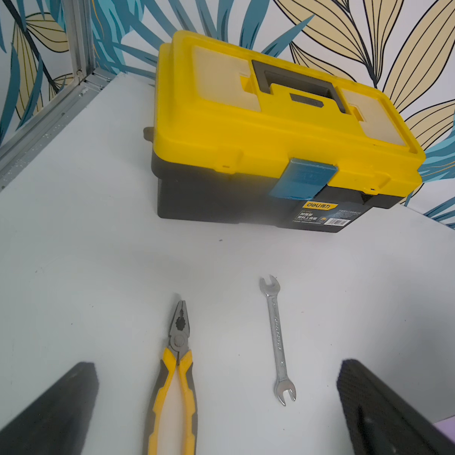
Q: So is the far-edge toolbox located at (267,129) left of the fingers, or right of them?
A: Should be right.
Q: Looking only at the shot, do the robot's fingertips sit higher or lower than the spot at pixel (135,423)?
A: The robot's fingertips are higher in the shot.
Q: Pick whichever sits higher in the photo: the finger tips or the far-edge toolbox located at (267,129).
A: The far-edge toolbox located at (267,129) is higher in the photo.
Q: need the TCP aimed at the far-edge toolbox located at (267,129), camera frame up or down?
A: Up in the wrist-cam view.
